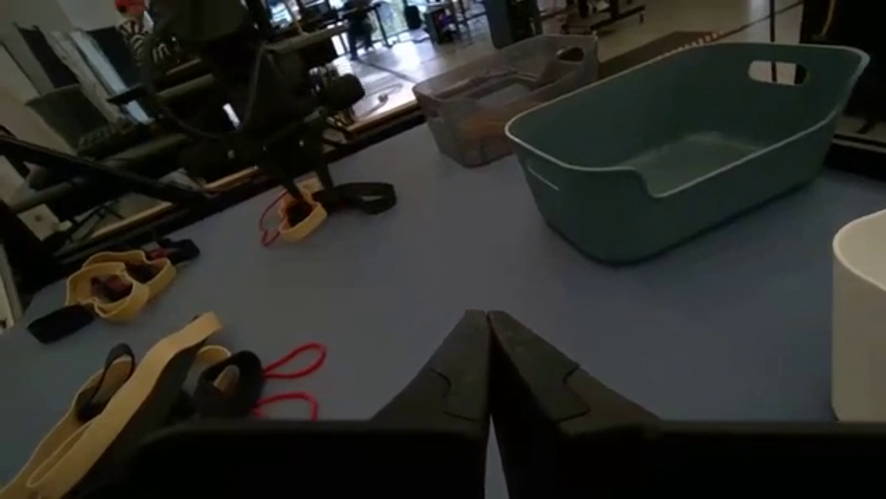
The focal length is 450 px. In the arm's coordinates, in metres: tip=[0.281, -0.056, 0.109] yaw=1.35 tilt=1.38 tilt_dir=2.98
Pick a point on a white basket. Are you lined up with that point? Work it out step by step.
White basket: pixel (860, 240)
Going straight down, the gripper lands: below the picture
Error right in the picture ≈ 0.125 m
Error up in the picture ≈ 0.051 m
Picture right, in the arm's axes = (cos(yaw), sin(yaw)) = (cos(1.35), sin(1.35)) = (0.219, 0.976)
Picture up, in the arm's axes = (-sin(yaw), cos(yaw)) = (-0.976, 0.219)
Move = error right * picture right + error up * picture up = 0.125 * (0.219, 0.976) + 0.051 * (-0.976, 0.219) = (-0.022, 0.133) m
Goal = tip + move = (0.281, -0.056) + (-0.022, 0.133) = (0.259, 0.077) m
Length of the move = sqrt((-0.022)^2 + 0.133^2) = 0.135 m
Lined up (within 0.02 m)? 0.135 >= 0.02, so no
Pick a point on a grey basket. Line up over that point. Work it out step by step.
Grey basket: pixel (468, 118)
Going straight down, the gripper lands: below the picture
Error right in the picture ≈ -0.007 m
Error up in the picture ≈ 0.403 m
Picture right, in the arm's axes = (cos(yaw), sin(yaw)) = (cos(1.35), sin(1.35)) = (0.219, 0.976)
Picture up, in the arm's axes = (-sin(yaw), cos(yaw)) = (-0.976, 0.219)
Move = error right * picture right + error up * picture up = -0.007 * (0.219, 0.976) + 0.403 * (-0.976, 0.219) = (-0.395, 0.081) m
Goal = tip + move = (0.281, -0.056) + (-0.395, 0.081) = (-0.114, 0.025) m
Length of the move = sqrt((-0.395)^2 + 0.081^2) = 0.403 m
Lined up before the move (within 0.02 m)? 0.403 >= 0.02, so no
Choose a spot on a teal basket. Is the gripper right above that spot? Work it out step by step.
Teal basket: pixel (679, 143)
Going straight down, the gripper lands: below the picture
Error right in the picture ≈ 0.169 m
Error up in the picture ≈ 0.305 m
Picture right, in the arm's axes = (cos(yaw), sin(yaw)) = (cos(1.35), sin(1.35)) = (0.219, 0.976)
Picture up, in the arm's axes = (-sin(yaw), cos(yaw)) = (-0.976, 0.219)
Move = error right * picture right + error up * picture up = 0.169 * (0.219, 0.976) + 0.305 * (-0.976, 0.219) = (-0.261, 0.232) m
Goal = tip + move = (0.281, -0.056) + (-0.261, 0.232) = (0.020, 0.176) m
Length of the move = sqrt((-0.261)^2 + 0.232^2) = 0.349 m
Lined up (within 0.02 m)? 0.349 >= 0.02, so no
